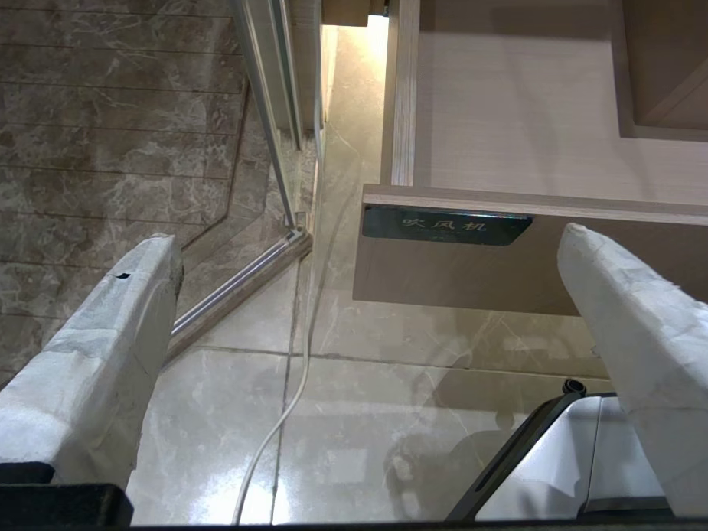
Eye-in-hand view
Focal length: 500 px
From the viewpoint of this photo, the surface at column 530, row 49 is 21.7 inches away.
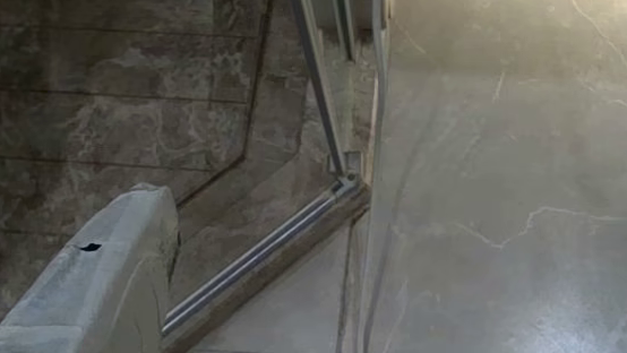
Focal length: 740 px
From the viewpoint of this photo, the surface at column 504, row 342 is 26.4 inches away.
